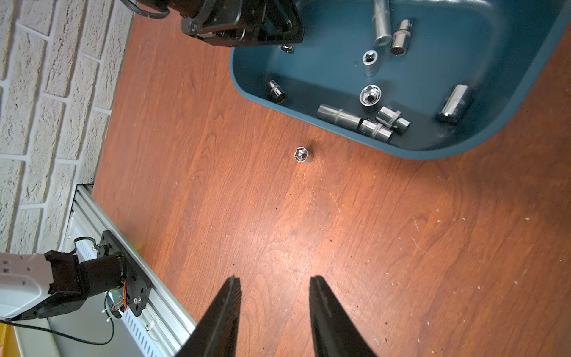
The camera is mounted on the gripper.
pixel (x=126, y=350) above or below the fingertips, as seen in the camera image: below
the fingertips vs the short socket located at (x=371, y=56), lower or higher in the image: lower
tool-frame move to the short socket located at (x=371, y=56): right by 9 cm, up by 10 cm, forward by 17 cm
